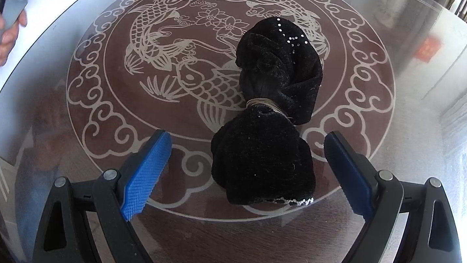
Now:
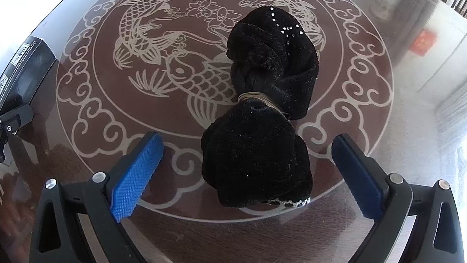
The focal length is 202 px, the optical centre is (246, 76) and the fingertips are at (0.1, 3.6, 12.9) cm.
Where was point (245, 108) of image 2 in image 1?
[254, 113]
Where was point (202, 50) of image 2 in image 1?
[211, 57]
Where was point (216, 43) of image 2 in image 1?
[225, 51]
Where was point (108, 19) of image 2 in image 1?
[119, 25]
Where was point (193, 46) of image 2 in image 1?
[203, 54]
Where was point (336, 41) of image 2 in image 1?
[340, 49]
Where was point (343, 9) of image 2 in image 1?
[347, 18]
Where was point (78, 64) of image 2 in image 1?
[89, 69]
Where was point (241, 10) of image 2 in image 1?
[249, 20]
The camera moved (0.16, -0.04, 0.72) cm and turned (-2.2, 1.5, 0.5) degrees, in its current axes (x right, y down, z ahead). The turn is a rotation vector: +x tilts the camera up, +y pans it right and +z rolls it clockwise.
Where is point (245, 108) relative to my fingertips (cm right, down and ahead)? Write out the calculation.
In image 1: (254, 113)
Lens distortion: small
Without the rotation = (254, 113) rotated by (2.2, -1.5, -0.5) degrees = (249, 105)
Shift in x = 249 - 245 = 4 px, too small to triangulate
Depth by eye: about 8.9 cm
Right of the camera = (x - centre x) * depth / focal length = (245 - 246) * 8.9 / 202 = 0.0 cm
Down from the camera = (y - centre y) * depth / focal length = (108 - 76) * 8.9 / 202 = 1.4 cm
From the fingertips = (right, down, depth) - fingertips = (0.0, 1.4, 8.9) - (0.1, 3.6, 12.9) = (-0.1, -2.2, -4.0) cm
Between the fingers? no
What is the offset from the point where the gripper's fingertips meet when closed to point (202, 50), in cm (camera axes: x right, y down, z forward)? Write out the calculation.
In image 1: (211, 57)
Lens distortion: small
Without the rotation = (211, 57) rotated by (2.2, -1.5, -0.5) degrees = (205, 49)
Shift in x = 205 - 202 = 3 px, too small to triangulate
Depth by eye: about 16.1 cm
Right of the camera = (x - centre x) * depth / focal length = (202 - 246) * 16.1 / 202 = -3.5 cm
Down from the camera = (y - centre y) * depth / focal length = (50 - 76) * 16.1 / 202 = -2.1 cm
From the fingertips = (right, down, depth) - fingertips = (-3.5, -2.1, 16.1) - (0.1, 3.6, 12.9) = (-3.6, -5.7, 3.2) cm
Between the fingers? no
